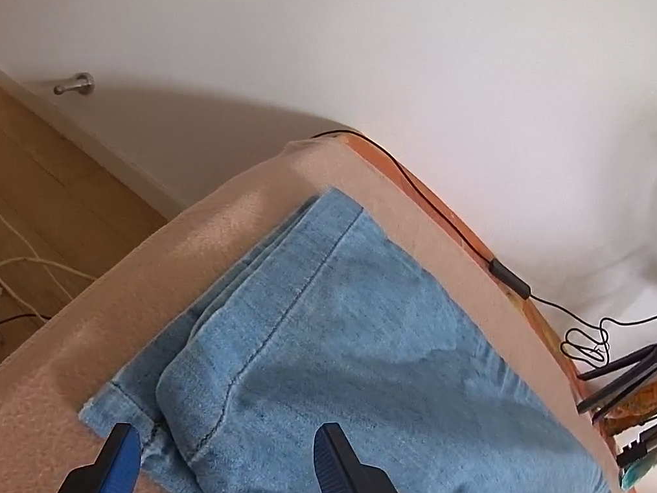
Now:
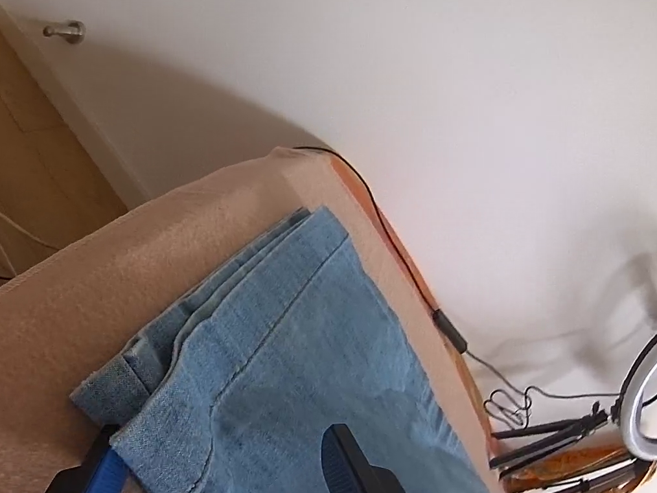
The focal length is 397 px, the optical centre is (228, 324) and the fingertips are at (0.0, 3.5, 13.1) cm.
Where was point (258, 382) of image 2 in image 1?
[275, 362]
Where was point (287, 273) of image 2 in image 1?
[297, 261]
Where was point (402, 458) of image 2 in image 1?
[450, 418]
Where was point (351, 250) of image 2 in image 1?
[369, 223]
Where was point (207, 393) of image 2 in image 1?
[225, 374]
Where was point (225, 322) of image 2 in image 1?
[232, 317]
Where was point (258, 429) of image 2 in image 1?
[277, 401]
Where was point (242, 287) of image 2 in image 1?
[249, 283]
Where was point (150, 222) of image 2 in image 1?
[160, 246]
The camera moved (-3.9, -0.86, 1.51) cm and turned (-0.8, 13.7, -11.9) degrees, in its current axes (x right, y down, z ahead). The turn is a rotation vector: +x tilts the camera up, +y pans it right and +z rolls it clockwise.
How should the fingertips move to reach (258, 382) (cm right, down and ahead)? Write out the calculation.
Match in image 1: (275, 362)
Lens distortion: small
Without the rotation = (275, 362) rotated by (0.8, -13.7, 11.9) degrees = (172, 356)
Shift in x = 172 - 258 = -86 px
Pixels from centre = 172 - 228 = -56 px
Depth = (focal length · move right - pixels from centre · move ahead) / shift = (397 · (-3.9) - (-56) · 1.51) / (-86) = (-1548.3 - (-84.56)) / (-86) = -1463.74 / (-86) = 17.0 cm
Right of the camera = (x - centre x) · depth / focal length = (258 - 228) · 17.0 / 397 = 1.3 cm
Down from the camera = (y - centre y) · depth / focal length = (382 - 324) · 17.0 / 397 = 2.5 cm
From the fingertips = (right, down, depth) - fingertips = (1.3, 2.5, 17.0) - (0.0, 3.5, 13.1) = (1.3, -1.0, 3.9) cm
Would the fingertips close on that exact spot? no
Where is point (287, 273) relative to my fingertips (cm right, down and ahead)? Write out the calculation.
Match in image 1: (297, 261)
Lens distortion: small
Without the rotation = (297, 261) rotated by (0.8, -13.7, 11.9) degrees = (214, 262)
Shift in x = 214 - 287 = -73 px
Pixels from centre = 214 - 228 = -14 px
Depth = (focal length · move right - pixels from centre · move ahead) / shift = (397 · (-3.9) - (-14) · 1.51) / (-73) = (-1548.3 - (-21.14)) / (-73) = -1527.16 / (-73) = 20.9 cm
Right of the camera = (x - centre x) · depth / focal length = (287 - 228) · 20.9 / 397 = 3.1 cm
Down from the camera = (y - centre y) · depth / focal length = (273 - 324) · 20.9 / 397 = -2.7 cm
From the fingertips = (right, down, depth) - fingertips = (3.1, -2.7, 20.9) - (0.0, 3.5, 13.1) = (3.1, -6.2, 7.8) cm
Would the fingertips close on that exact spot? no
